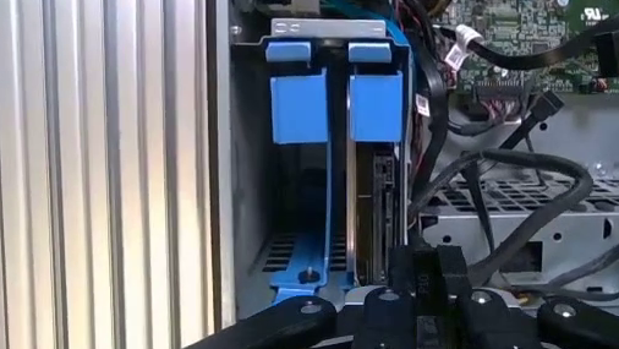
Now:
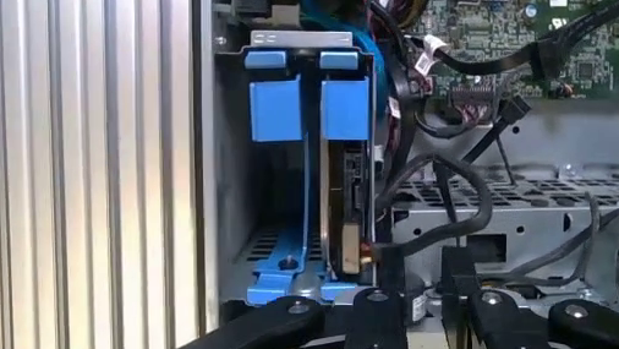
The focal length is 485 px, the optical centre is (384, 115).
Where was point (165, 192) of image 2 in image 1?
[170, 193]
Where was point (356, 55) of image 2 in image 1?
[388, 47]
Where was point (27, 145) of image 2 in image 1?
[21, 142]
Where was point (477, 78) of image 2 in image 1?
[504, 72]
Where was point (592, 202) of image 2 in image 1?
out of view
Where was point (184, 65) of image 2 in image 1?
[189, 57]
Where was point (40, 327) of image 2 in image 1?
[38, 336]
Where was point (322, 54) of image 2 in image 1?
[350, 45]
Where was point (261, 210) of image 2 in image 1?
[274, 213]
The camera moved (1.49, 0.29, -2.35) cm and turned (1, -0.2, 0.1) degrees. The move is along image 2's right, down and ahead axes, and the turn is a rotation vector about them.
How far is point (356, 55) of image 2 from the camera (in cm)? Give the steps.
In image 1: (388, 47)
Lens distortion: small
Corrected for the turn = (388, 47) rotated by (-1, 0.2, -0.1) degrees = (390, 56)
Parallax in x = 390 - 356 = 34 px
Pixels from centre = 390 - 384 = 6 px
Depth = (focal length * move right - pixels from centre * move ahead) / parallax = (485 * 1.49 - 6 * (-2.35)) / 34 = (722.65 - (-14.1)) / 34 = 736.75 / 34 = 21.7 cm
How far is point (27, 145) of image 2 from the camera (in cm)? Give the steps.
In image 1: (21, 142)
Lens distortion: small
Corrected for the turn = (21, 142) rotated by (-1, 0.2, -0.1) degrees = (23, 151)
Parallax in y = 151 - 145 = 6 px, too small to triangulate
Estimated depth: about 34.7 cm
